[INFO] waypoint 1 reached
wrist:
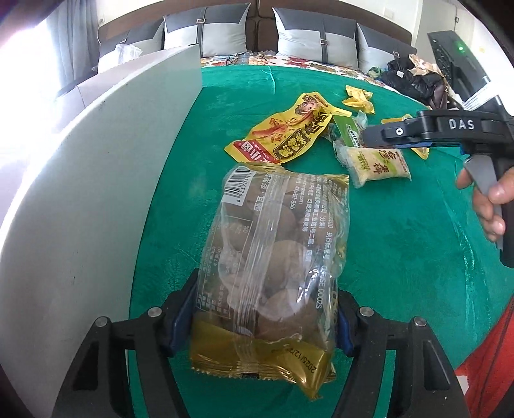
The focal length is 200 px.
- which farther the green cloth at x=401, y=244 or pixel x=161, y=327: The green cloth at x=401, y=244
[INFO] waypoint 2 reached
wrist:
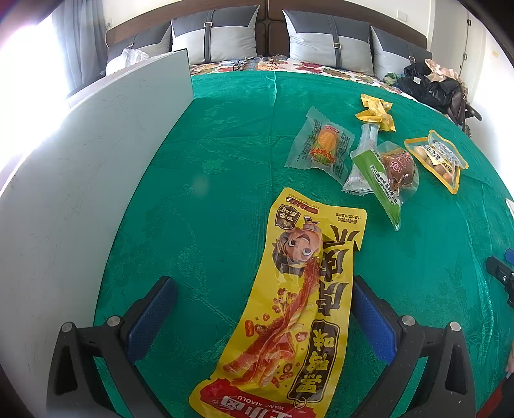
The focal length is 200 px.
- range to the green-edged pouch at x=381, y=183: 13.1 centimeters
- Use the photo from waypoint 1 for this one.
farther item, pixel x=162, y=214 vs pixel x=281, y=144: Pixel x=281, y=144
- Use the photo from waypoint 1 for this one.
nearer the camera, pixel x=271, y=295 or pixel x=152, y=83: Pixel x=271, y=295
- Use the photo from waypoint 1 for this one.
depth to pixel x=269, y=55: 87.9 centimeters
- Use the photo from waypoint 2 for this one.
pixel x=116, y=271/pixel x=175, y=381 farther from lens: Pixel x=116, y=271
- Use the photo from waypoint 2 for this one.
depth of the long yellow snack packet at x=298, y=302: 9.3 centimeters
